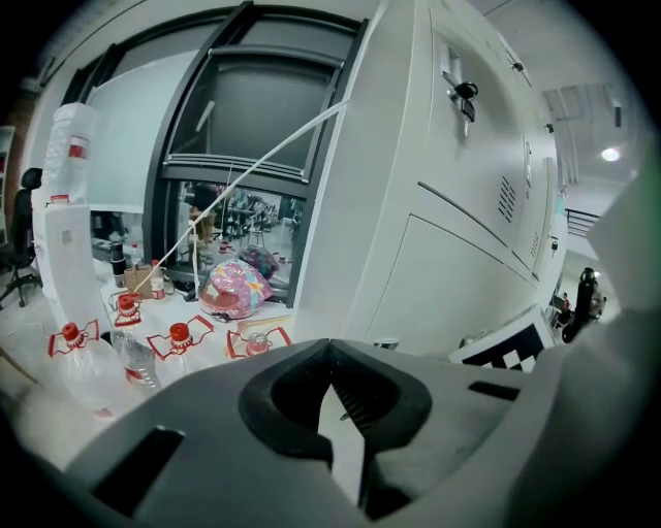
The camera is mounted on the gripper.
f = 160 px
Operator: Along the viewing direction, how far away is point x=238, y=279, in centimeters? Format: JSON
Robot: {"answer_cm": 62.6}
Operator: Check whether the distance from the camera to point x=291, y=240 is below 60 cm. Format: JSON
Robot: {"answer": false}
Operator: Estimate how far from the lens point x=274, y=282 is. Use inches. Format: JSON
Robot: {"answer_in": 43.4}
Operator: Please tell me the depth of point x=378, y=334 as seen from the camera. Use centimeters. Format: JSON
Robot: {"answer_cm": 17.3}
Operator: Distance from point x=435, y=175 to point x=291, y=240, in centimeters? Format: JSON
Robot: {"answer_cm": 106.7}
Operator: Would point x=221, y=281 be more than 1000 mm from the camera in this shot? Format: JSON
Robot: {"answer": false}
